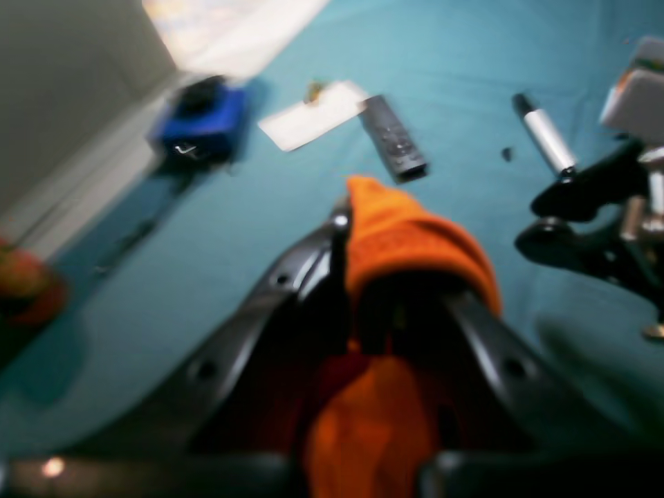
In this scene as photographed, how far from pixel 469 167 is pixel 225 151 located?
0.295m

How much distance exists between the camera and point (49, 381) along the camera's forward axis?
0.361 m

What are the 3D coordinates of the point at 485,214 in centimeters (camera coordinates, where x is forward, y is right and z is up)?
(35.1, 14.9, 3.3)

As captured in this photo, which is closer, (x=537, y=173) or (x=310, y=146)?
(x=537, y=173)

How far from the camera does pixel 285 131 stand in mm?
485

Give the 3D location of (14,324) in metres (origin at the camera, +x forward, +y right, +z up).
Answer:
(0.402, -0.312, -0.075)

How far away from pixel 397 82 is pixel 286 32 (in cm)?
24.6

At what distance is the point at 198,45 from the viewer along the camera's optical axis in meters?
0.661

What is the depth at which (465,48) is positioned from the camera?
51.0cm

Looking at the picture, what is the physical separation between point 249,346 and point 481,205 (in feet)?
1.111

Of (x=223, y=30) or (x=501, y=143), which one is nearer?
(x=501, y=143)

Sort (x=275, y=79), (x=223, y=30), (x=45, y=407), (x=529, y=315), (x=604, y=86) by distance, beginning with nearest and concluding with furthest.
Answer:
(x=529, y=315) < (x=45, y=407) < (x=604, y=86) < (x=275, y=79) < (x=223, y=30)

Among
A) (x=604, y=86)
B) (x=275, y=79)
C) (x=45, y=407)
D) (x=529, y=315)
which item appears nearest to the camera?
(x=529, y=315)

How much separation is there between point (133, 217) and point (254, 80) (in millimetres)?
264

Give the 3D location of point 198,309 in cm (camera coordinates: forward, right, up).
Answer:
(36.6, -12.3, -5.7)

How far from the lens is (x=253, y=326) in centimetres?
7.3

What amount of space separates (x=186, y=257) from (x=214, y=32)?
473 mm

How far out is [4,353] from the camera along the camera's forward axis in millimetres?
390

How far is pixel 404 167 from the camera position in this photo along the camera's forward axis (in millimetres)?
402

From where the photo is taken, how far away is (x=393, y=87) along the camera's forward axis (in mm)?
492

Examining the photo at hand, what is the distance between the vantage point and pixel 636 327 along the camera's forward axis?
0.865 feet

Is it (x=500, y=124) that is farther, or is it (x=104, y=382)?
(x=500, y=124)

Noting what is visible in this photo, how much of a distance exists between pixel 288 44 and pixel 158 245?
1.261 ft
